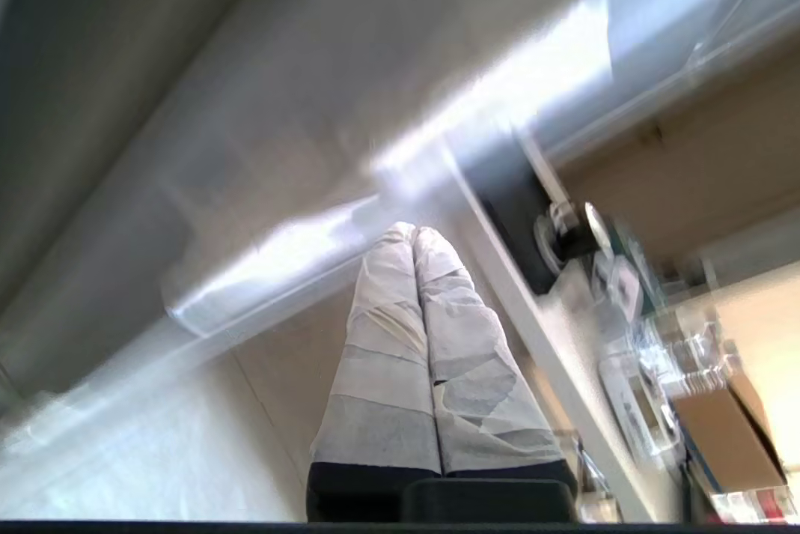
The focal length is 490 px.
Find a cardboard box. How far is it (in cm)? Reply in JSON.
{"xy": [723, 416], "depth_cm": 91.8}
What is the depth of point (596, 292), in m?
0.913
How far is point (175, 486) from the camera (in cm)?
104.2
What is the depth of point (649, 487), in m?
0.735
